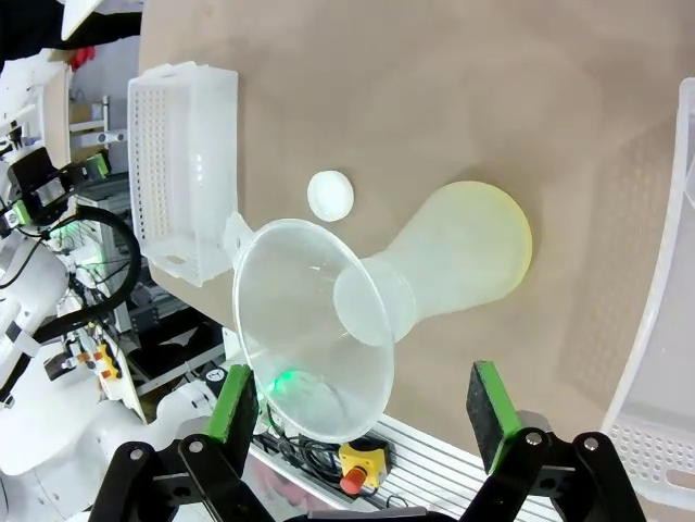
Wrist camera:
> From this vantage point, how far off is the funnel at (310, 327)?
209 millimeters.
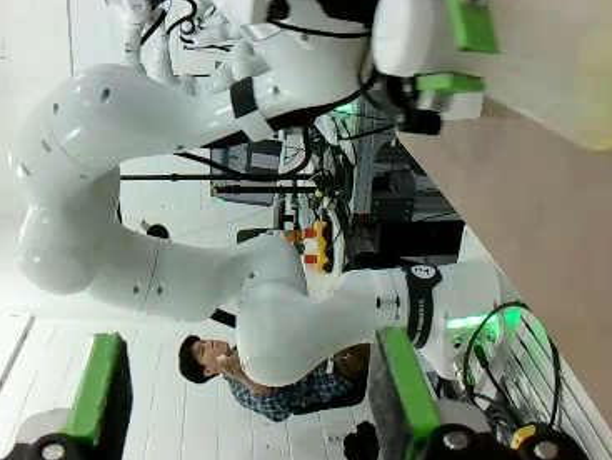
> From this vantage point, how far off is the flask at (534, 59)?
321 millimeters.
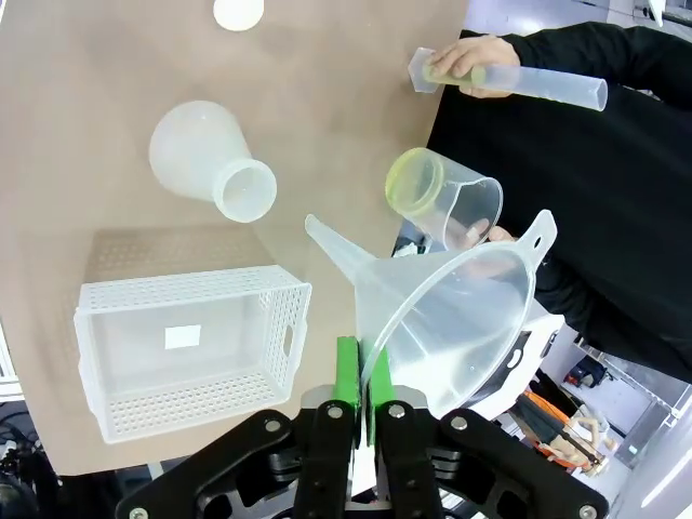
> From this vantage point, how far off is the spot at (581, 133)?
458 millimeters.
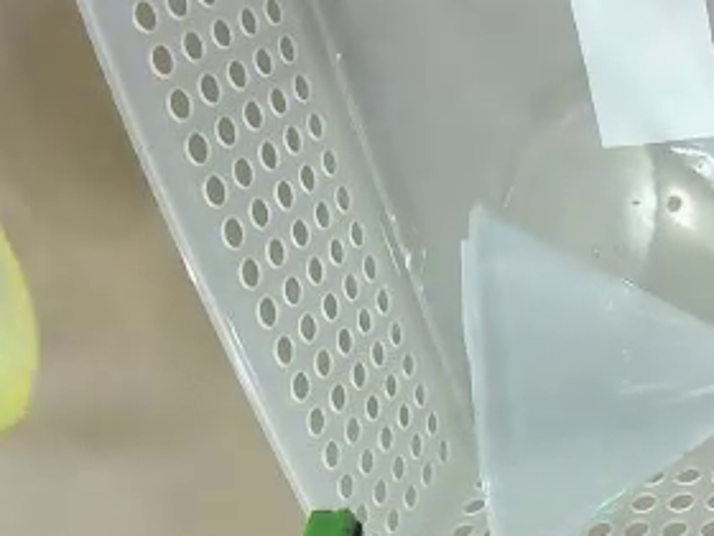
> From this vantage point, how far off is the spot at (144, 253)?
357 millimeters.
